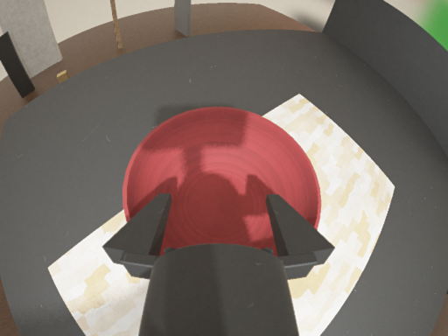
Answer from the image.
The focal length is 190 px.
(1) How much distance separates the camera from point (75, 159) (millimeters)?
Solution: ~172 mm
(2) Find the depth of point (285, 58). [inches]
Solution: ~13.3 in
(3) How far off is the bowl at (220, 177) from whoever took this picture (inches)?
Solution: ~7.1 in
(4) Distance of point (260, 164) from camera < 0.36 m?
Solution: Yes
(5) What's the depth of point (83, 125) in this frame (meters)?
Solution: ~0.196 m
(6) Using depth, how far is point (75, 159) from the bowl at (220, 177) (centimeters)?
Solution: ~16.9 cm
